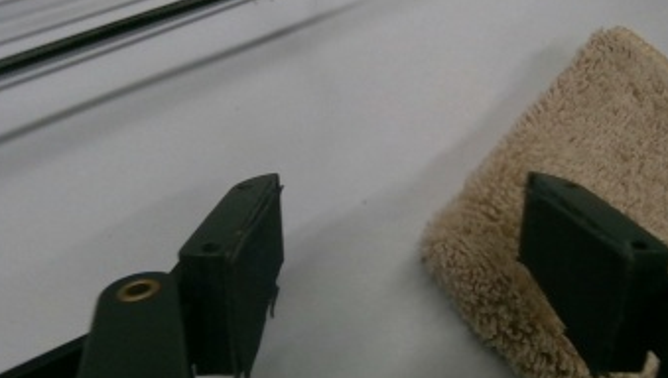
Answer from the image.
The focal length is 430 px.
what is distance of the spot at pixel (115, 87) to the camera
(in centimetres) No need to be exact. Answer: approx. 14 centimetres
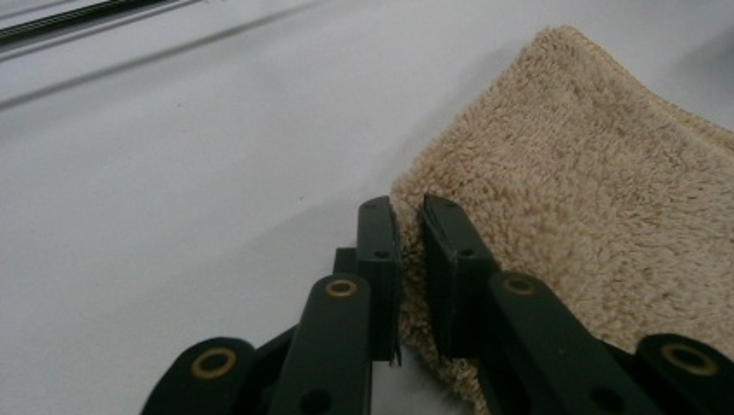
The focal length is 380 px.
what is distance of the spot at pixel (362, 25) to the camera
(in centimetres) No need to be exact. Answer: approx. 16 centimetres
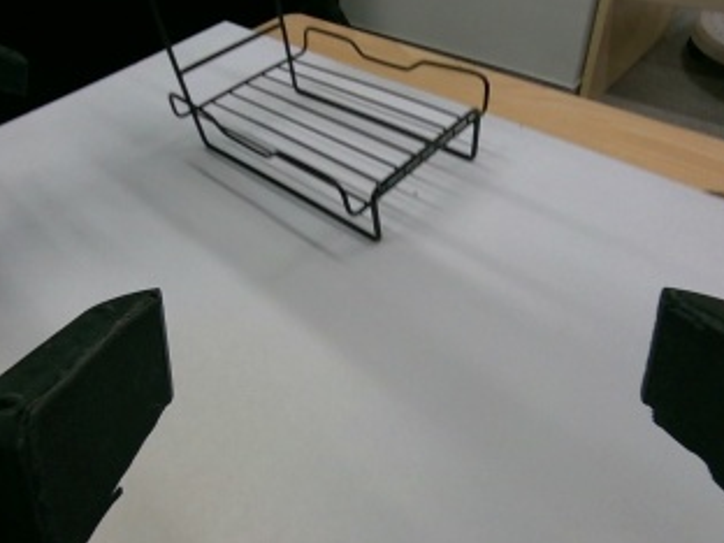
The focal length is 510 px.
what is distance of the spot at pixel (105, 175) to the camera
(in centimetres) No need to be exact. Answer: approx. 41 centimetres
